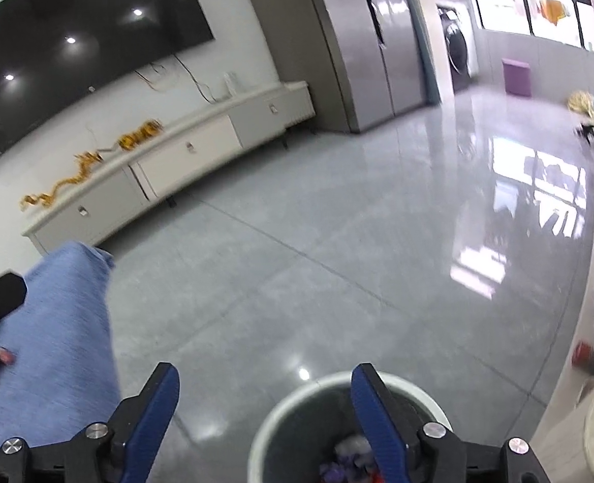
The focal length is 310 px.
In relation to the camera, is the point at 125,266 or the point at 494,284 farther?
the point at 125,266

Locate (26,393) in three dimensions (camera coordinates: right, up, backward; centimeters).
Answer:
(-28.0, -14.6, -20.3)

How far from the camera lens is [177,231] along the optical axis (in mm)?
1426

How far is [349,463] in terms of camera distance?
42.3 cm

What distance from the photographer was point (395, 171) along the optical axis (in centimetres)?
138.1

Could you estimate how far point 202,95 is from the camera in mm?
1753

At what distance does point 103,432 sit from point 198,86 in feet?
6.636

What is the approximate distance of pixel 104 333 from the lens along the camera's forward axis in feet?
1.094

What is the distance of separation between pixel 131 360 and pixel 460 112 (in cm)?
247.0

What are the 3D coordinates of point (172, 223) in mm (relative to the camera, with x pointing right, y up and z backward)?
(-629, 102, -1505)

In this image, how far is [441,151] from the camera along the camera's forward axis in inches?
57.69

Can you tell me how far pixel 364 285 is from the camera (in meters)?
0.870

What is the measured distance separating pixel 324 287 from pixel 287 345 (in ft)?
0.719

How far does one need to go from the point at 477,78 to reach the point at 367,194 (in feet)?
9.412

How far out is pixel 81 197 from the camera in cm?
124.1

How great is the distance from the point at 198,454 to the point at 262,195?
1.148 meters

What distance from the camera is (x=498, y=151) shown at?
1375mm

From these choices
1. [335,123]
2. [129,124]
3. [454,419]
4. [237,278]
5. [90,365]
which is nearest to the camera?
[90,365]

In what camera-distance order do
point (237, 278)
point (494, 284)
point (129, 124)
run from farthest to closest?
point (129, 124) → point (237, 278) → point (494, 284)

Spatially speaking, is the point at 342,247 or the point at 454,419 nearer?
the point at 454,419

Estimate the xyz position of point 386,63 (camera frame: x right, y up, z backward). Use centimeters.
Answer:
(61.4, 120.3, -179.0)

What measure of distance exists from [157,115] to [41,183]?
30.54 inches

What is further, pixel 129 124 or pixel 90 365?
pixel 129 124
